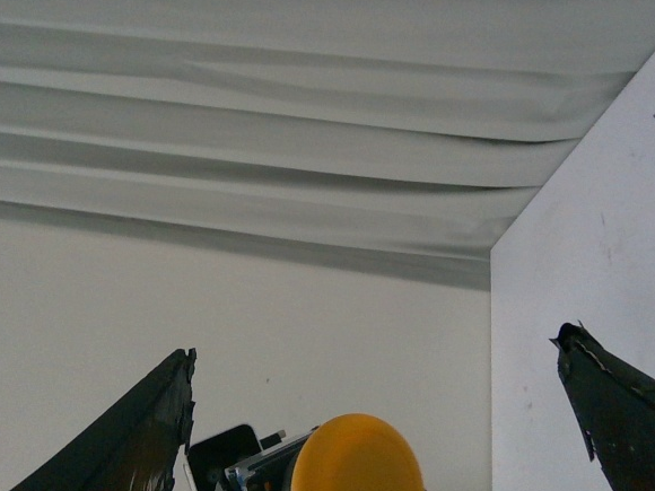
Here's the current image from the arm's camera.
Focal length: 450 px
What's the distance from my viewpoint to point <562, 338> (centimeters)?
About 9.6 cm from the camera.
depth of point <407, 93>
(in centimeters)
It's 52.7 cm away.
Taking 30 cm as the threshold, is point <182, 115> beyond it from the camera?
Yes
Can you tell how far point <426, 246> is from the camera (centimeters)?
About 91.1 cm from the camera.
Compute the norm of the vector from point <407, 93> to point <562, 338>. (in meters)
Looks like 0.476 m.
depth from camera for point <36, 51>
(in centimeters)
Estimated at 51.7 cm.
